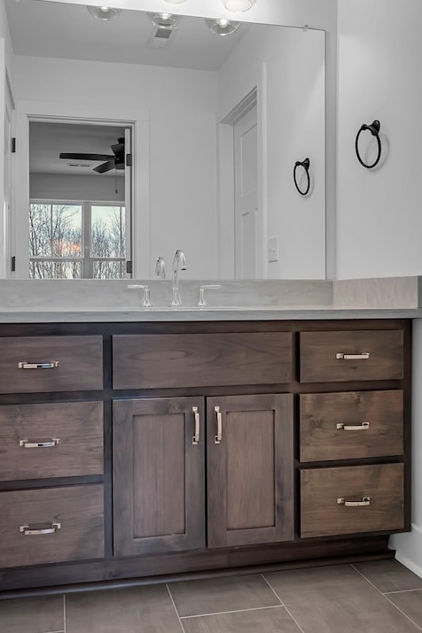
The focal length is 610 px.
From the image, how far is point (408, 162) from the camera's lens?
80.3 inches

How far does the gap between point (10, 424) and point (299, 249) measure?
135cm

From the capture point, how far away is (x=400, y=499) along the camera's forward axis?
2030 mm

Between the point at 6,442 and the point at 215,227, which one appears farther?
the point at 215,227

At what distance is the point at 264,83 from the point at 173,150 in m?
0.46

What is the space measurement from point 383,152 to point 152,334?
109 cm

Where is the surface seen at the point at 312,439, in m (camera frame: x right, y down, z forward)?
(0.32, 0.38, 1.94)

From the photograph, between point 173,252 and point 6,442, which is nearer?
point 6,442

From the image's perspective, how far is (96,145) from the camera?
226cm

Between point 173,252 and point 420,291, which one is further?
point 173,252

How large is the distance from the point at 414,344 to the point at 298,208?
30.0 inches

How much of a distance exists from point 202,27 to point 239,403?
1482 mm

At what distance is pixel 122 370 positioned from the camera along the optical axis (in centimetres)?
177

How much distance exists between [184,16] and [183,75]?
0.23m

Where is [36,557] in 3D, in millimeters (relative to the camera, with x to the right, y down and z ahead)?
(-487, 672, 1723)

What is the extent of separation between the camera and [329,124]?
252 cm

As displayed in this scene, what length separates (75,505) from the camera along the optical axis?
175 centimetres

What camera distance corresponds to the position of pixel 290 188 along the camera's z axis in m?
2.48

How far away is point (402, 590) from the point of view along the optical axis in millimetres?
1881

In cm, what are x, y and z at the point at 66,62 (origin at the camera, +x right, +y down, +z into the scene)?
(-54, -95, 222)

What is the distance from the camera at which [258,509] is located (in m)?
1.90
